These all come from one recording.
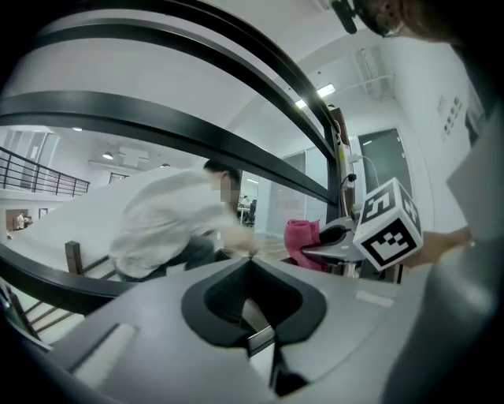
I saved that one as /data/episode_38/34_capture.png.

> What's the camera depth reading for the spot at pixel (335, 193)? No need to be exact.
35 cm
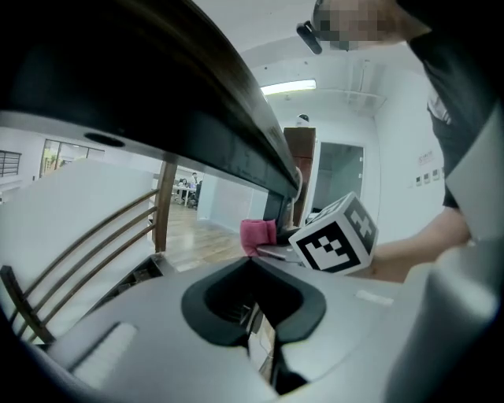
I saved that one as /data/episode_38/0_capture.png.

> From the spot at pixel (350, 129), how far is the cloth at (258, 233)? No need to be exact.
260 cm
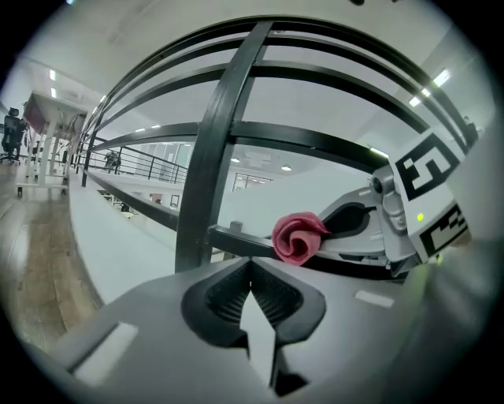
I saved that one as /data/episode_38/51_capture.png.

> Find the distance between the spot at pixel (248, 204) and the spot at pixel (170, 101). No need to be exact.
410 cm
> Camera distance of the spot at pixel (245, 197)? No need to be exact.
153 cm
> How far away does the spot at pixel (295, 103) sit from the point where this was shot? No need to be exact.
271 cm
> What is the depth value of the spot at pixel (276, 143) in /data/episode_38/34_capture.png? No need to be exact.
329 cm
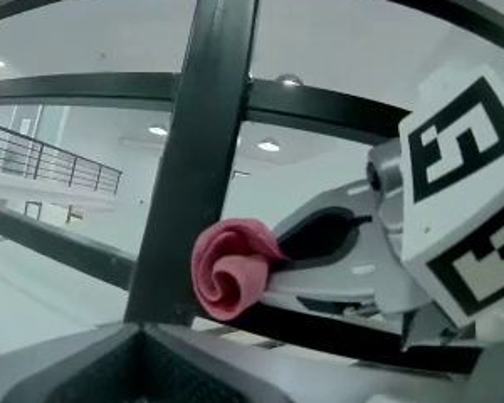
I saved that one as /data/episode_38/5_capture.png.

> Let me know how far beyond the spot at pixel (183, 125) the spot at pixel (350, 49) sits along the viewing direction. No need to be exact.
363 cm
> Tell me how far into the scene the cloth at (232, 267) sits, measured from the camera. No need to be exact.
17 cm
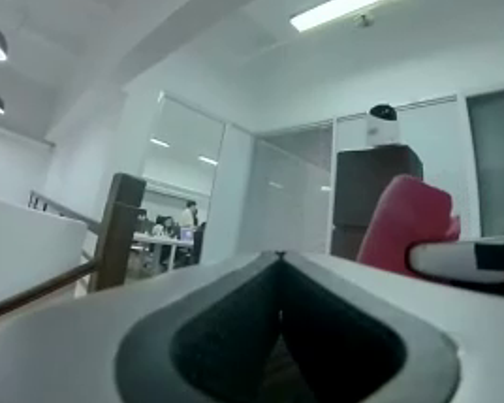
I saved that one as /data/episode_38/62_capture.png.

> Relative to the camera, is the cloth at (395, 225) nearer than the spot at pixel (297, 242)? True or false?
true
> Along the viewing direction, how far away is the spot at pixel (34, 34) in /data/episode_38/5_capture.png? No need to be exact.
258 cm
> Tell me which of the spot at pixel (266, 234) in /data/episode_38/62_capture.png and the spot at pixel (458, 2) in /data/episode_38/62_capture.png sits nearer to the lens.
the spot at pixel (458, 2) in /data/episode_38/62_capture.png
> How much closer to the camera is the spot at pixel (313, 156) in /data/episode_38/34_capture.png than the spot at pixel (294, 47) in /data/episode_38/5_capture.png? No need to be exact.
160 cm
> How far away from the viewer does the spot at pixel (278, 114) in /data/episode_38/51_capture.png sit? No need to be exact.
333 cm
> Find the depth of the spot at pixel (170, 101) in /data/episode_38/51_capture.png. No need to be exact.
261 cm
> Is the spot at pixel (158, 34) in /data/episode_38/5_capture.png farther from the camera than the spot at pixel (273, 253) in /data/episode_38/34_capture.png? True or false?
true
